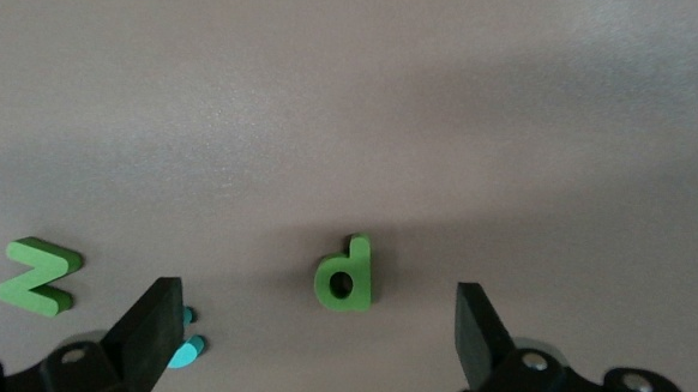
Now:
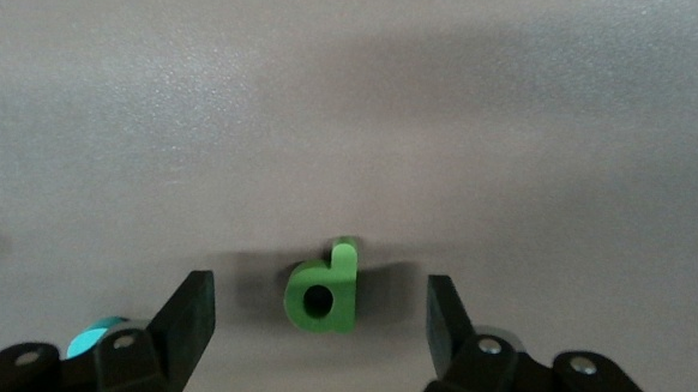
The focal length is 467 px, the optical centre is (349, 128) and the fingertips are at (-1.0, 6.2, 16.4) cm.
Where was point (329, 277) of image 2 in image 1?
[348, 265]
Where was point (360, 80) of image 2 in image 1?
[365, 109]
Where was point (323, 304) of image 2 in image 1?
[346, 287]
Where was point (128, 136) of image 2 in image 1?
[189, 161]
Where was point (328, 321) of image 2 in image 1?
[349, 301]
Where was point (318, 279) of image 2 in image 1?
[340, 267]
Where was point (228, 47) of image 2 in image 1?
[262, 89]
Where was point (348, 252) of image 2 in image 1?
[363, 244]
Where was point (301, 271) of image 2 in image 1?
[327, 260]
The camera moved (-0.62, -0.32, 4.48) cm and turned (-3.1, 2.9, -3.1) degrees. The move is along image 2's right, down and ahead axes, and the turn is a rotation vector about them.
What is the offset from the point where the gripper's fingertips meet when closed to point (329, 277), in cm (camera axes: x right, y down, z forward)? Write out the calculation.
Match in image 1: (348, 265)
Lens distortion: small
With the camera's turn undone = (348, 265) rotated by (3.1, -2.9, 3.1) degrees = (318, 237)
Parallax in y = 237 − 277 = -40 px
Pixels from centre = 237 − 128 = 109 px
Depth = (focal length × move down − pixels from centre × move ahead) ÷ parallax = (467 × (-0.32) − 109 × 4.48) ÷ (-40) = (-149.44 − 488.32) ÷ (-40) = -637.76 ÷ (-40) = 15.9 cm
Right of the camera = (x − centre x) × depth ÷ focal length = (329 − 349) × 15.9 ÷ 467 = -0.7 cm
Down from the camera = (y − centre y) × depth ÷ focal length = (277 − 128) × 15.9 ÷ 467 = 5.1 cm
From the fingertips = (right, down, depth) − fingertips = (-0.7, 5.1, 15.9) − (-1.0, 6.2, 16.4) = (0.3, -1.1, -0.5) cm
Between the fingers? maybe
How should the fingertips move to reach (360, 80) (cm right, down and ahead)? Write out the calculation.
Match in image 1: (365, 109)
Lens distortion: small
With the camera's turn undone = (365, 109) rotated by (3.1, -2.9, 3.1) degrees = (343, 84)
Parallax in x = 343 − 360 = -17 px
Pixels from centre = 343 − 349 = -6 px
Depth = (focal length × move right − pixels from centre × move ahead) ÷ parallax = (467 × (-0.62) − (-6) × 4.48) ÷ (-17) = (-289.54 − (-26.88)) ÷ (-17) = -262.66 ÷ (-17) = 15.5 cm
Right of the camera = (x − centre x) × depth ÷ focal length = (360 − 349) × 15.5 ÷ 467 = 0.4 cm
Down from the camera = (y − centre y) × depth ÷ focal length = (80 − 128) × 15.5 ÷ 467 = -1.6 cm
From the fingertips = (right, down, depth) − fingertips = (0.4, -1.6, 15.5) − (-1.0, 6.2, 16.4) = (1.4, -7.8, -0.9) cm
Between the fingers? no
